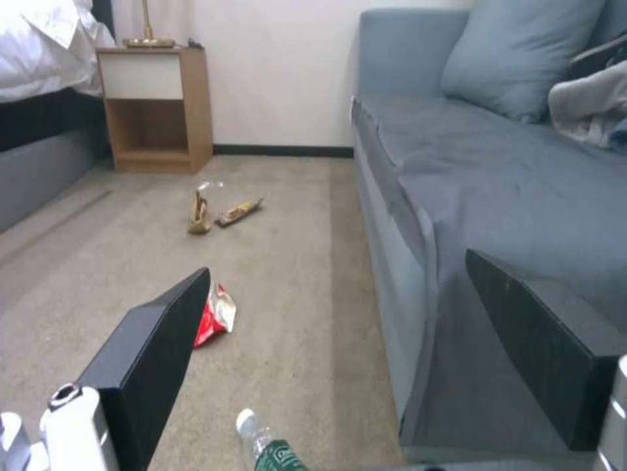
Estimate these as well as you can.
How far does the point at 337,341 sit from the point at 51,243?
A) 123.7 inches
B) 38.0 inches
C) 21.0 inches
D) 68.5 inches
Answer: B) 38.0 inches
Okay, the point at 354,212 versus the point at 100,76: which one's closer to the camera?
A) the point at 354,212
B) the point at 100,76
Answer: A) the point at 354,212
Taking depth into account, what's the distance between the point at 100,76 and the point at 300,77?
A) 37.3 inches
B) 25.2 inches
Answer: A) 37.3 inches
